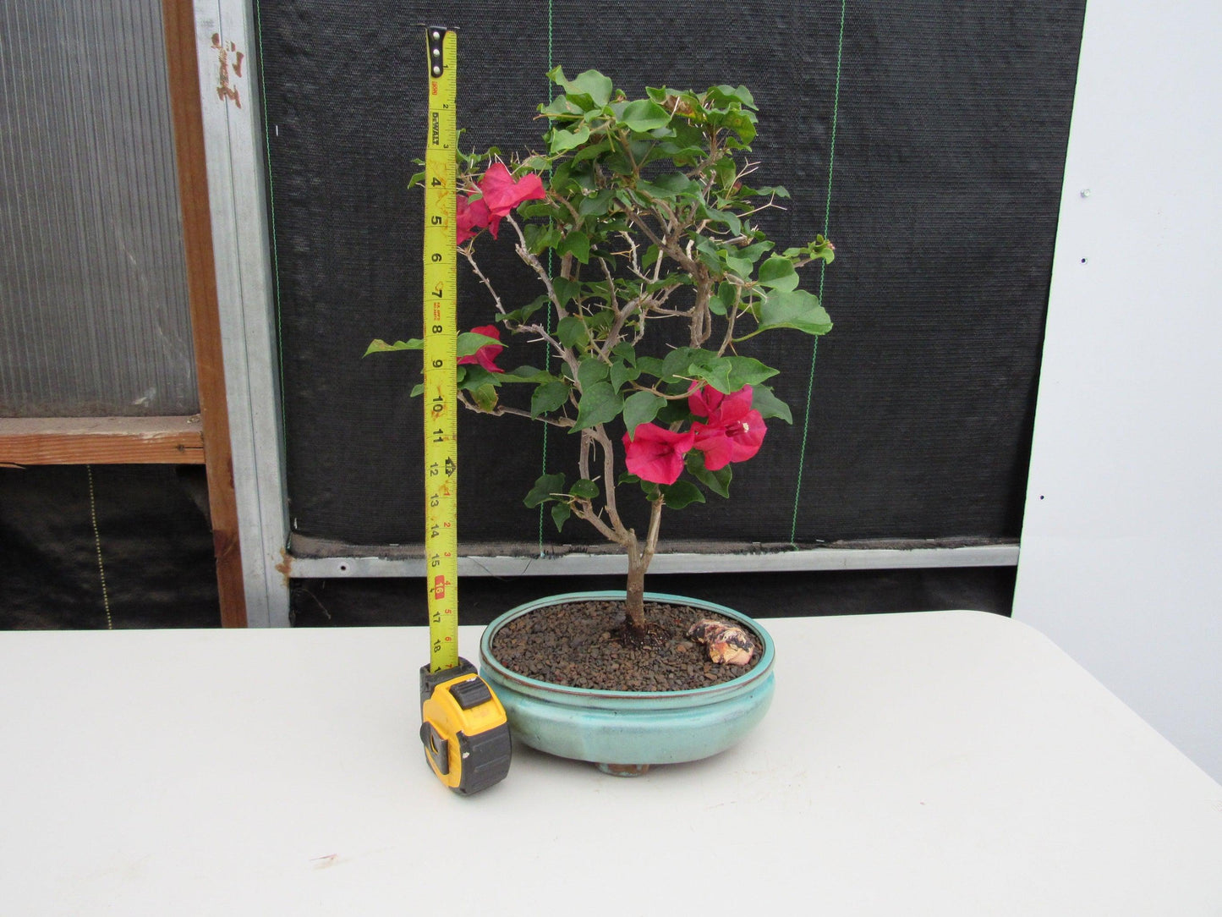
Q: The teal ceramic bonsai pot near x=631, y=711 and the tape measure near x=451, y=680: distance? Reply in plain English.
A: The distance from the teal ceramic bonsai pot near x=631, y=711 to the tape measure near x=451, y=680 is 5.9 in.
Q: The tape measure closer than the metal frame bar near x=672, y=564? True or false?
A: True
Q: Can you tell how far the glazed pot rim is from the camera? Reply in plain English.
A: From where the picture was taken, the glazed pot rim is about 29.0 in away.
